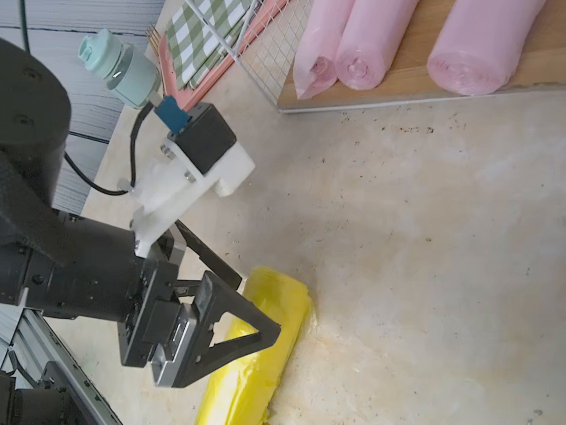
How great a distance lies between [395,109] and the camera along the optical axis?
0.996 ft

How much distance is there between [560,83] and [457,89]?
0.055m

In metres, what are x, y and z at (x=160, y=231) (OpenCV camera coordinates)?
(-0.075, 0.012, 0.201)

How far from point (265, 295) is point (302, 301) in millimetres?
30

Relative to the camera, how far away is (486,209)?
233 mm

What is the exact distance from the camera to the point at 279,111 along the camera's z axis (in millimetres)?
386

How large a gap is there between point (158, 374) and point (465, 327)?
19.3 centimetres

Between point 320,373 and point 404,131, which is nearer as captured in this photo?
point 320,373

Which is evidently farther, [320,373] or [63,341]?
[63,341]

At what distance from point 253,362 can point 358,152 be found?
0.189 m

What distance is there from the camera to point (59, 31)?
24.46 inches

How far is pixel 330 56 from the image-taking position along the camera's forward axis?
0.301 m

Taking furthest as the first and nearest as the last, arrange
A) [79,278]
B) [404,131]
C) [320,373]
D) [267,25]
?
[267,25], [404,131], [320,373], [79,278]

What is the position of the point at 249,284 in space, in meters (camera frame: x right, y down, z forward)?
(-0.028, 0.056, 0.268)

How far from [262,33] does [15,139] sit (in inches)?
15.74

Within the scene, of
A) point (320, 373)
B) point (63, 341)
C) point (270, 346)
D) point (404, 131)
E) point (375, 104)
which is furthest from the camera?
point (63, 341)

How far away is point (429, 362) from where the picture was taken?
21.6 centimetres

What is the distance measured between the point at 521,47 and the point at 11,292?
1.071 feet

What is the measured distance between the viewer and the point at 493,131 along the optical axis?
0.820 feet

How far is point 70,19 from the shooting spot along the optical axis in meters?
0.633

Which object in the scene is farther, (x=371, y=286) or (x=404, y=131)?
(x=404, y=131)

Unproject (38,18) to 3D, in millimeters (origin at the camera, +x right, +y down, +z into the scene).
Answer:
(-420, -304, 599)

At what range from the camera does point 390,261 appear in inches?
10.07
